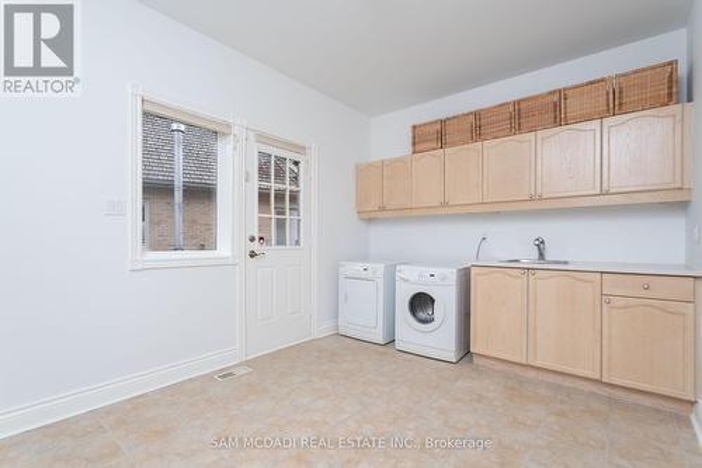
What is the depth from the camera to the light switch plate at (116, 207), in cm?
212.9
